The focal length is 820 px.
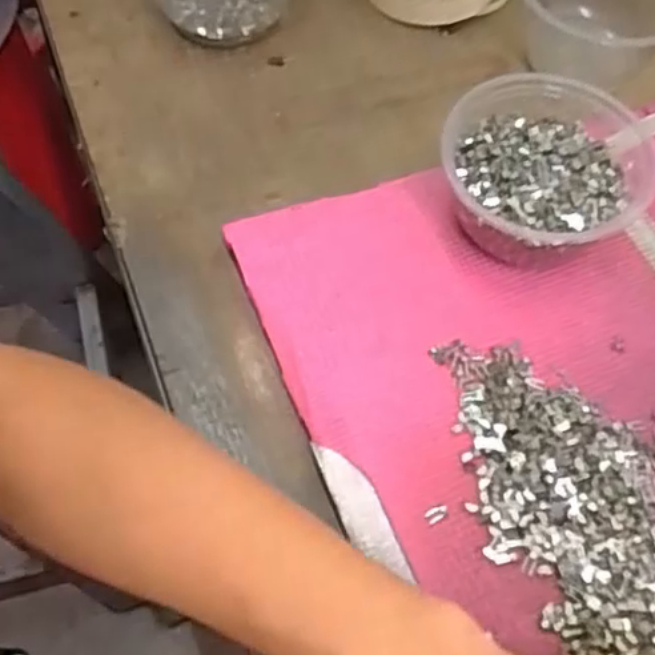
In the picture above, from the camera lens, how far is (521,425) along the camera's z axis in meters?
0.401

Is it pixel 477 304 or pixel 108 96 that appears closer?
pixel 477 304

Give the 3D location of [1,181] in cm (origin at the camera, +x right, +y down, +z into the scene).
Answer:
(-35.0, -15.7, 87.2)

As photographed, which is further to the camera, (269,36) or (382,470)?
(269,36)

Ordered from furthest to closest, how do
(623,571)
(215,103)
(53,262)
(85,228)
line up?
(85,228)
(53,262)
(215,103)
(623,571)

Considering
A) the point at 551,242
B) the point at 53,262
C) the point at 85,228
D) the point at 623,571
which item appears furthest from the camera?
the point at 85,228

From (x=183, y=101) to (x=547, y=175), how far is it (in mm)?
237

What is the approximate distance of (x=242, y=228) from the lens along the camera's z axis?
46.1 centimetres

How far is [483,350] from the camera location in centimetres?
42.7

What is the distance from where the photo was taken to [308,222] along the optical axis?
1.540 feet

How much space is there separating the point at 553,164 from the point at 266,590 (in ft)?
0.908

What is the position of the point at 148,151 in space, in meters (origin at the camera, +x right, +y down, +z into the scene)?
(-0.111, -0.109, 0.501)

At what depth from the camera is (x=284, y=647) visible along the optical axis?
0.936ft

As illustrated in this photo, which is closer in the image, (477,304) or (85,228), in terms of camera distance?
(477,304)

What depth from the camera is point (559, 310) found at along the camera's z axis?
442mm

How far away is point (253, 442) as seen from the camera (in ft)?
1.349

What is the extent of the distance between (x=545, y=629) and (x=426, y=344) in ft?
0.479

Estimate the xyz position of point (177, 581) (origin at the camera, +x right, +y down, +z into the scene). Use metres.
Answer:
(-0.053, 0.090, 0.295)

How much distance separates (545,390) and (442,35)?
0.955 ft

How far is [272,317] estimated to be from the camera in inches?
17.04

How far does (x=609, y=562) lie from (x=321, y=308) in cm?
18.4

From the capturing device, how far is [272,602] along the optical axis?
284 mm

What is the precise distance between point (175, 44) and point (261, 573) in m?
0.390
